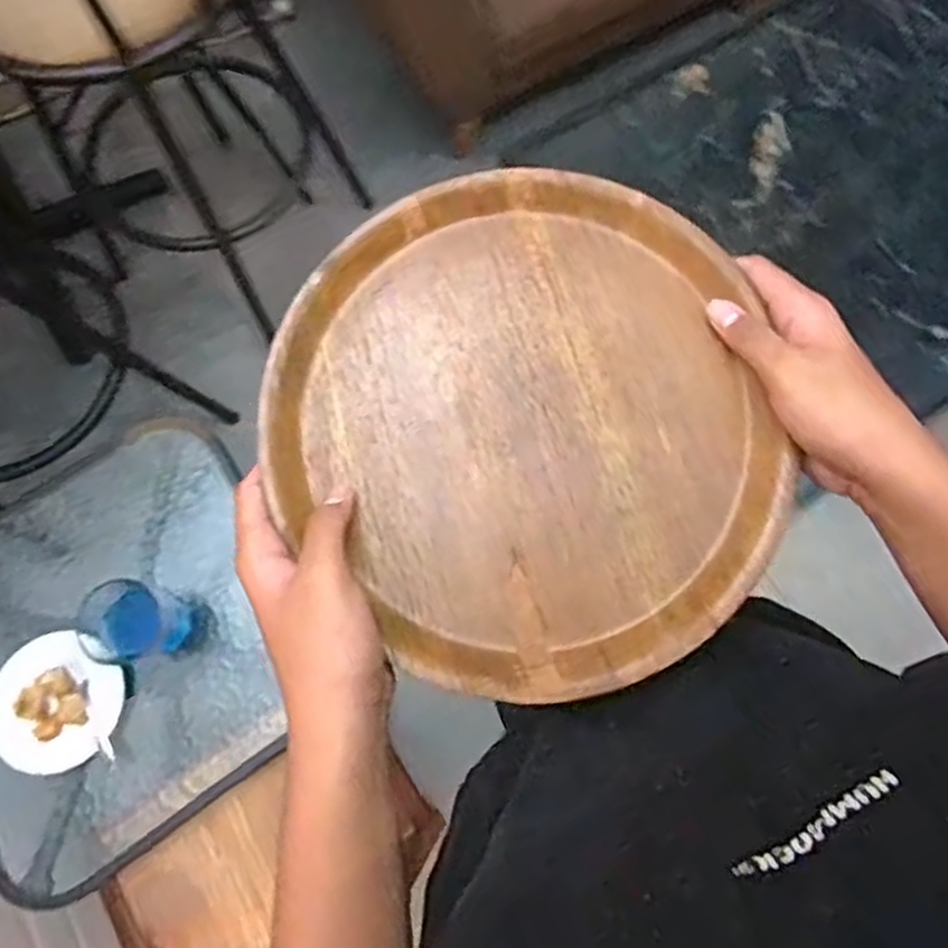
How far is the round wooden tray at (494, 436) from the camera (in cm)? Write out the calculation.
Endpoints: (257, 453), (798, 453)
Actual size ~ 30.8 cm
Size in pixels = 798 - 257 = 541 px
Focal length ~ 790 px
Distance from the camera = focal length * actual size / size in pixels = 790 * 30.8 / 541 = 45.0 cm
